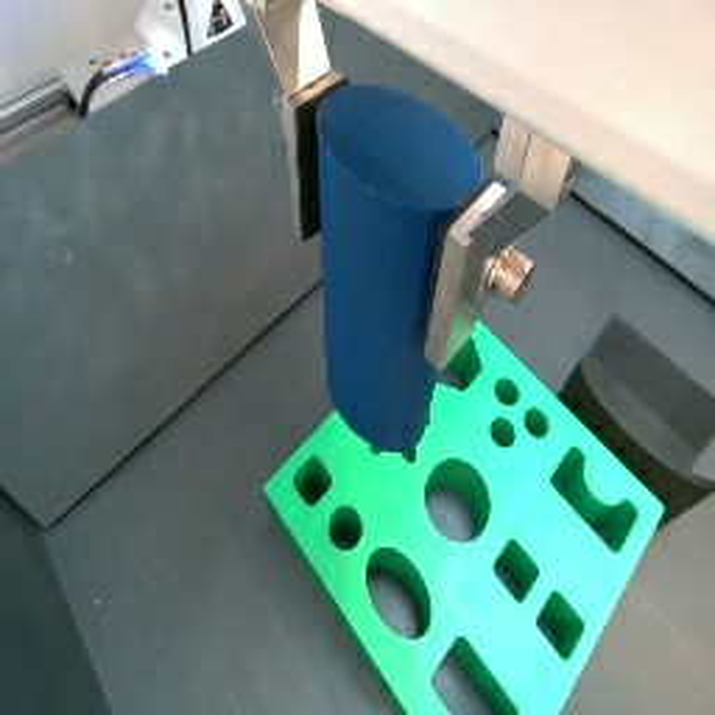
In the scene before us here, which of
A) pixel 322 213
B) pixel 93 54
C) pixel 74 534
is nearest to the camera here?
pixel 322 213

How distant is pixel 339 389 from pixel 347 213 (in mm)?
68

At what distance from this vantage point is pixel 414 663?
0.30 meters

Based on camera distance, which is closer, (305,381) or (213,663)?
(213,663)

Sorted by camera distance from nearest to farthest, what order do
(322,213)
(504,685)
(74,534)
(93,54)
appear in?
(322,213), (504,685), (74,534), (93,54)

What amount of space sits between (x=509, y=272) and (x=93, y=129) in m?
0.38

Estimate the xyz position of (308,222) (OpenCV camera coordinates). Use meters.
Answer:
(-0.015, -0.039, 0.165)

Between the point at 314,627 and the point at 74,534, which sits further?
the point at 74,534

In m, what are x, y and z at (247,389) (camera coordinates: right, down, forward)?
(-0.103, 0.022, 0.443)

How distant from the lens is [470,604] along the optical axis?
314 millimetres

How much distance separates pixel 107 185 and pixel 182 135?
0.07 m

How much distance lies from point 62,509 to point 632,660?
48.5cm

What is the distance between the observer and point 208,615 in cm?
35.5

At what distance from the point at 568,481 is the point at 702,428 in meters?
0.15

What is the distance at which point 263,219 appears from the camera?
0.45 metres

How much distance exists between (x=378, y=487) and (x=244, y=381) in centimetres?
17.3

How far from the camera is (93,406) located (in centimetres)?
38.7

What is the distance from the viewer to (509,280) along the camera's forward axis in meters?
0.12

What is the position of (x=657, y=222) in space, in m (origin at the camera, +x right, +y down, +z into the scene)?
(0.384, -0.129, 0.539)

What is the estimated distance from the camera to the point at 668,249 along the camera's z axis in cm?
51.9

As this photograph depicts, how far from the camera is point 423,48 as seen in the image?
81mm

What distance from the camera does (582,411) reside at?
1.276 feet
